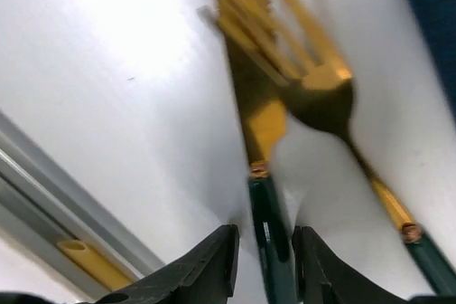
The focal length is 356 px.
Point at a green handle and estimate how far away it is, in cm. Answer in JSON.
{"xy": [273, 245], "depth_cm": 14.4}
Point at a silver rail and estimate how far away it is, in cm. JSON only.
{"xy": [36, 182], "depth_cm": 14.5}
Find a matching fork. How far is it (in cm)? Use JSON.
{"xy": [321, 100], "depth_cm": 11.5}
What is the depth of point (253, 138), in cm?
12.5
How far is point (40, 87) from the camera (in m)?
0.122
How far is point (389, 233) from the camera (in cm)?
14.3
